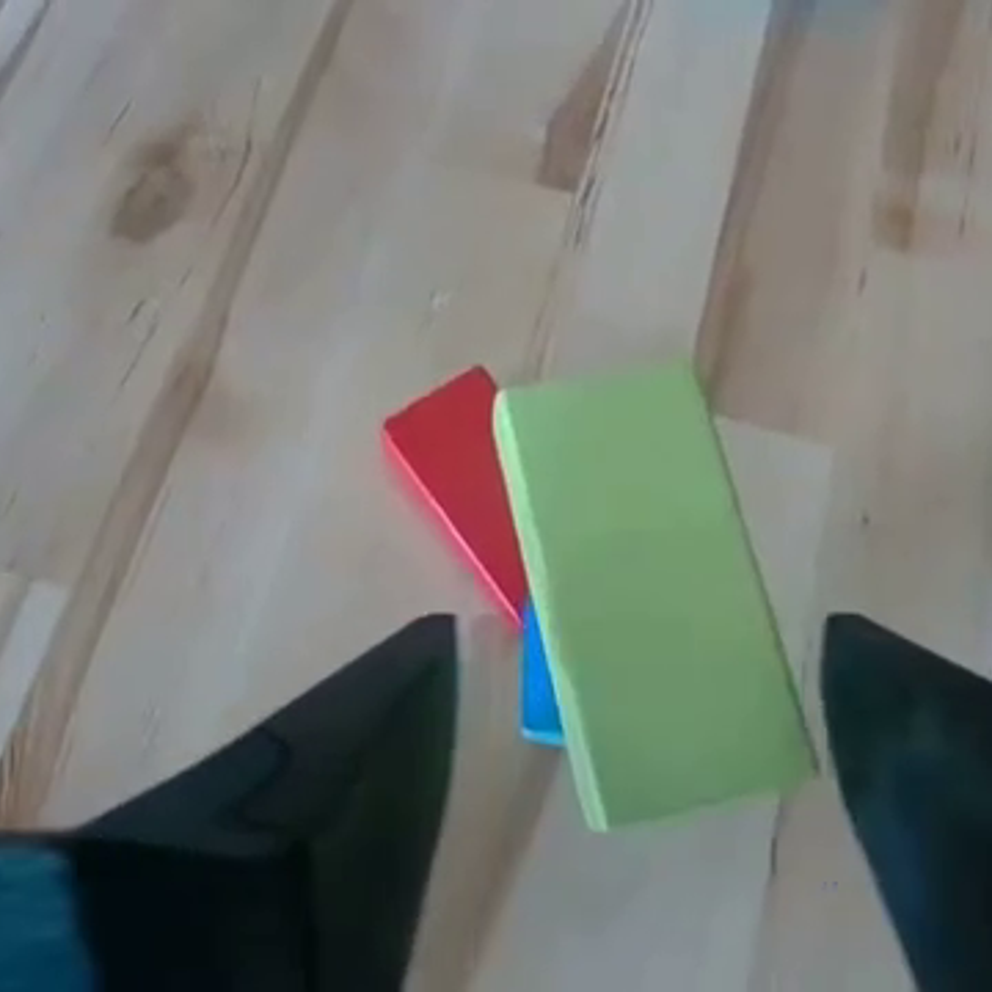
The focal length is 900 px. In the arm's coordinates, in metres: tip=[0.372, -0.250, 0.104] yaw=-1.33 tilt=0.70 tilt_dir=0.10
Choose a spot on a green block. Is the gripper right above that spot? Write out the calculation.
Green block: at (643, 596)
Going straight down, the gripper lands at: (641, 666)
Offset right in the picture: about 0.000 m
Offset up in the picture: about 0.009 m
Picture right, in the arm's axes = (cos(yaw), sin(yaw)) = (cos(-1.33), sin(-1.33)) = (0.238, -0.971)
Picture up, in the arm's axes = (-sin(yaw), cos(yaw)) = (0.971, 0.238)
Move = offset right * picture right + offset up * picture up = 0.000 * (0.238, -0.971) + 0.009 * (0.971, 0.238) = (0.009, 0.002) m
Goal = tip + move = (0.372, -0.250) + (0.009, 0.002) = (0.381, -0.248) m
Length of the move = sqrt(0.009^2 + 0.002^2) = 0.009 m
Lined up (within 0.02 m)? 0.009 < 0.02, so yes
